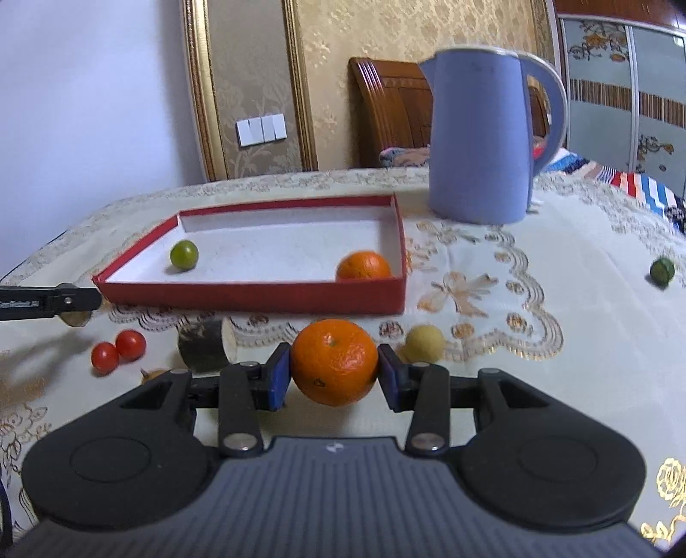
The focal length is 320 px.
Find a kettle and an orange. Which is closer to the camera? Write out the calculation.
Kettle: at (484, 167), depth ≈ 35.5 cm
Orange: at (334, 357), depth ≈ 12.4 cm
Compare the depths: 12.4 < 35.5
Answer: orange
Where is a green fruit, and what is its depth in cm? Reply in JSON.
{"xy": [184, 254], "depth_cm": 33.5}
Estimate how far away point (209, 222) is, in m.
0.44
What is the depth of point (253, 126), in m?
1.00
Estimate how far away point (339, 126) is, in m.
1.22
